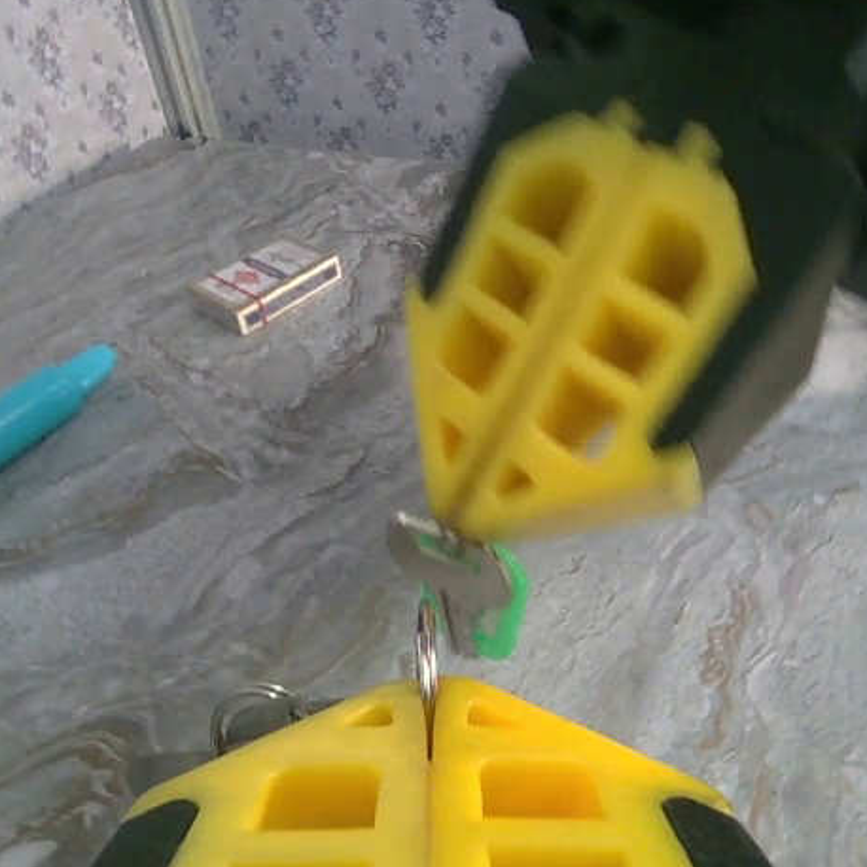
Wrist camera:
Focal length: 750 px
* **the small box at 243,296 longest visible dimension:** 3 in
